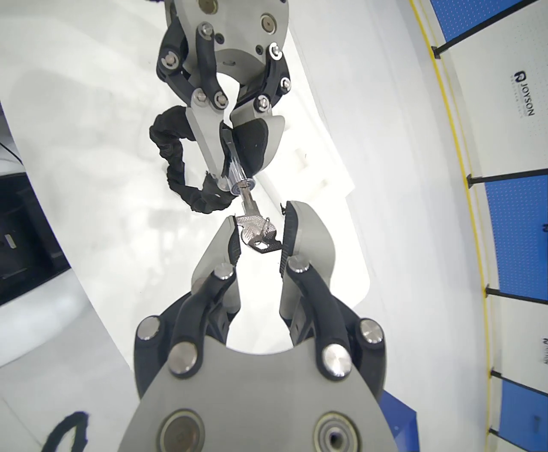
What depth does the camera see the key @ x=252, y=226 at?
4.7 in.
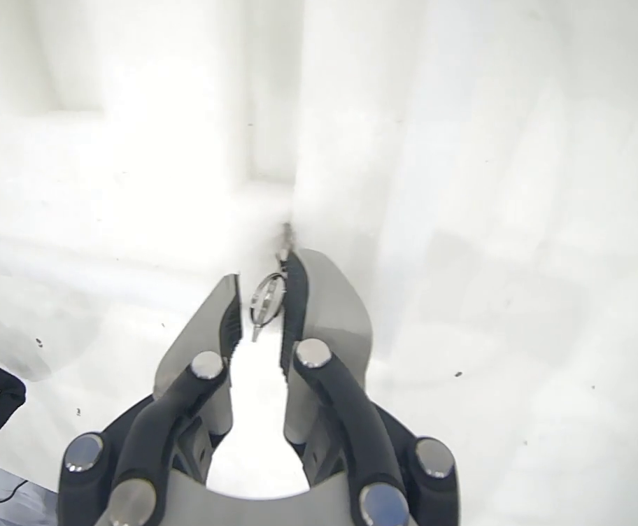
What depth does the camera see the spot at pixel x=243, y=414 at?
9.0 in.
